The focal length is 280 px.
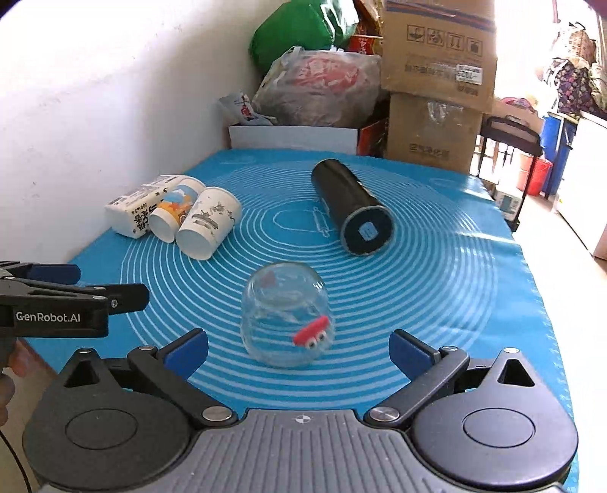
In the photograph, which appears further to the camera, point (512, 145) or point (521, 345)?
point (512, 145)

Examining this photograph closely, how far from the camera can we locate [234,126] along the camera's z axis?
71.3cm

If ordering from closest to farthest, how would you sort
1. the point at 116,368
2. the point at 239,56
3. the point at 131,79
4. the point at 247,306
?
the point at 116,368, the point at 247,306, the point at 131,79, the point at 239,56

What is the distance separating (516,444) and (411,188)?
0.522 m

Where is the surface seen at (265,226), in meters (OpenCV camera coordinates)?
(-0.054, -0.055, 0.395)

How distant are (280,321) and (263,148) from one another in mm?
623

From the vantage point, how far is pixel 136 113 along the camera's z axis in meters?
0.417

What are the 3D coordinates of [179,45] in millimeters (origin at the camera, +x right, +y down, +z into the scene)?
(-281, -495, 448)

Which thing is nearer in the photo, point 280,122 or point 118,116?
point 118,116

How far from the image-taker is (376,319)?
0.855 feet

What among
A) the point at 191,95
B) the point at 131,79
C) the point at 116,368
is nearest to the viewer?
the point at 116,368

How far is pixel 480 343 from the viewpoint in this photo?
0.229m

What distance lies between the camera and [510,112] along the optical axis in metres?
0.524

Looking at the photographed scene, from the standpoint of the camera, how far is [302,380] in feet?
0.702

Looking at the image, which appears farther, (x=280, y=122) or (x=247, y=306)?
(x=280, y=122)

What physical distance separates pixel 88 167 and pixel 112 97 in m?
0.136

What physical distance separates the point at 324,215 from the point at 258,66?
733 mm

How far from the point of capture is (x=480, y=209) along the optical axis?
44.0cm

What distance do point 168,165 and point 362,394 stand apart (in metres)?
0.588

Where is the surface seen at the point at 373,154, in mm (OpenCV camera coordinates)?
(189, -305, 718)

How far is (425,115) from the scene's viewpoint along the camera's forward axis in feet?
1.923

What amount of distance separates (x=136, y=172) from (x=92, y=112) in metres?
0.162

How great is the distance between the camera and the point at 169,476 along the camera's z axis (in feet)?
0.117
